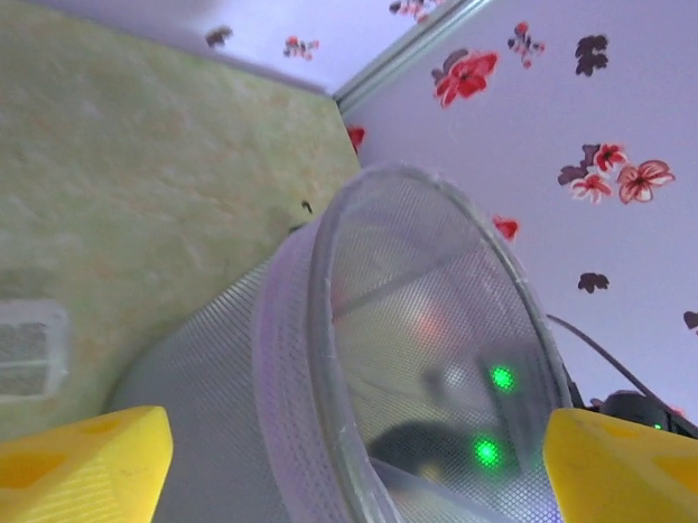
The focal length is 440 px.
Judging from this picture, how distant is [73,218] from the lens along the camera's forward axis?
39.1 cm

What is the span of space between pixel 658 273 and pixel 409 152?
44.4cm

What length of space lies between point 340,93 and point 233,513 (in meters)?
0.778

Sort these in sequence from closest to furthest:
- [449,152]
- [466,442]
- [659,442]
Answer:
[659,442]
[466,442]
[449,152]

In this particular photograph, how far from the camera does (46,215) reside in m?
0.376

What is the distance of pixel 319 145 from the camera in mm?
735

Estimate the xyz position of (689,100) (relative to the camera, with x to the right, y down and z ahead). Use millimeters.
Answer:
(451, -213, 575)

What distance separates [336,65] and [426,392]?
0.608 meters

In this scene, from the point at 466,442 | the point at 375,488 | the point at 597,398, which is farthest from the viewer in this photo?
the point at 597,398

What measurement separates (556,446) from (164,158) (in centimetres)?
49.5

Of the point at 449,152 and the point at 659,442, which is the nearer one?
the point at 659,442

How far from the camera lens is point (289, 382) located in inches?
6.86

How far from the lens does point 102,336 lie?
0.372 metres

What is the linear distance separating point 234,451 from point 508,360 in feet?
0.748

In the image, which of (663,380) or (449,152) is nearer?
(663,380)

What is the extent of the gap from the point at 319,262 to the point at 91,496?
0.122m

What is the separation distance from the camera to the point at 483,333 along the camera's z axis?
366mm

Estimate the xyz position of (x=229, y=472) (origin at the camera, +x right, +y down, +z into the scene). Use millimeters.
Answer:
(-63, 110, 229)

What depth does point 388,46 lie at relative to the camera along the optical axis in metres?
0.779

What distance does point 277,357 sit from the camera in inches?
7.14

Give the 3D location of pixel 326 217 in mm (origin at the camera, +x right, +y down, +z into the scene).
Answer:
(-10, -19, 196)

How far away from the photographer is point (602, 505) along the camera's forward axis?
0.074m

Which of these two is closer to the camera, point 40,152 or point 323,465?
point 323,465
